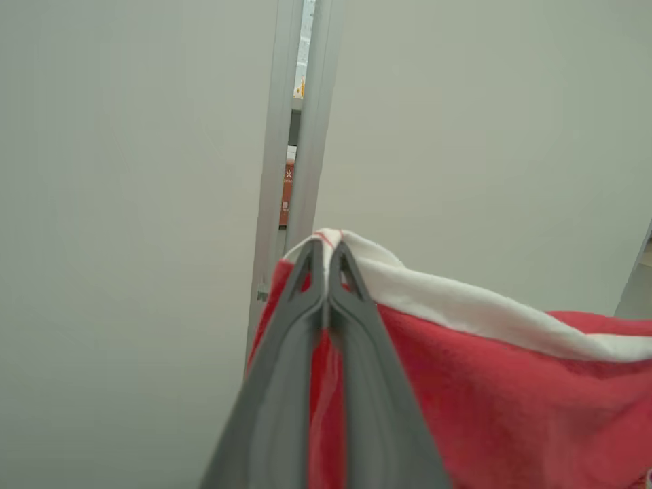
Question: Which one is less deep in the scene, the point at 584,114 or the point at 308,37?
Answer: The point at 308,37

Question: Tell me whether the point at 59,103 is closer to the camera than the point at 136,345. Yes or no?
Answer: Yes

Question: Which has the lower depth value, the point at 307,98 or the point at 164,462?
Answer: The point at 307,98

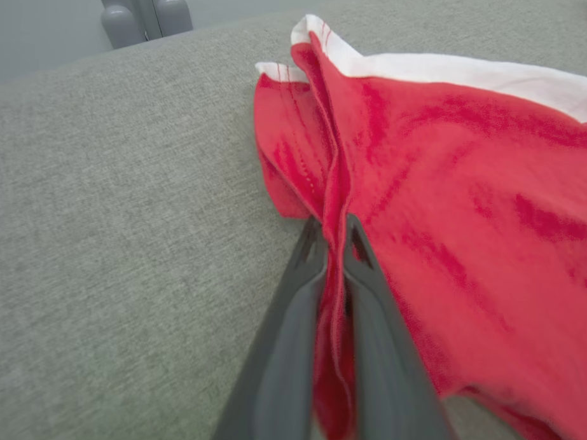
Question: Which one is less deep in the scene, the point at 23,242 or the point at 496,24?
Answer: The point at 23,242

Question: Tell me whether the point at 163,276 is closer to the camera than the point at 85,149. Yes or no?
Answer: Yes

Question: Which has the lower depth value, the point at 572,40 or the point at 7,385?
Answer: The point at 7,385

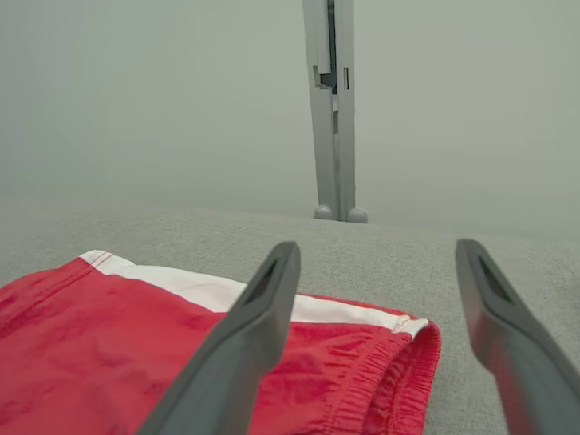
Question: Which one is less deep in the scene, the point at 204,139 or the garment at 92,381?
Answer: The garment at 92,381

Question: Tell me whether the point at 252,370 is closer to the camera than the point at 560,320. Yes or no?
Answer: Yes

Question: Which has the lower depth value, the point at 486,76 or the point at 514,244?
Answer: The point at 514,244

